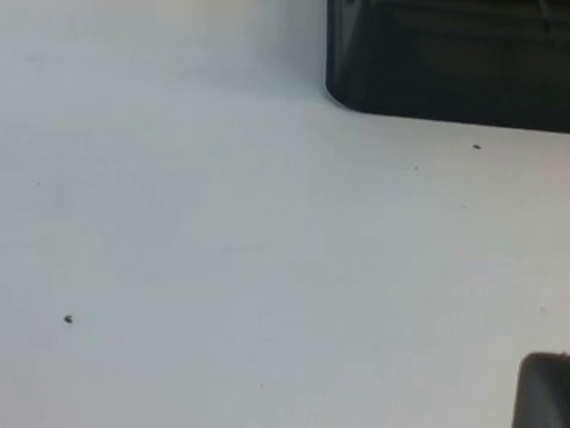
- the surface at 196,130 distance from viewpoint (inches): 15
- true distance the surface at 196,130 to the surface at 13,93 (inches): 3
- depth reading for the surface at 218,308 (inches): 12
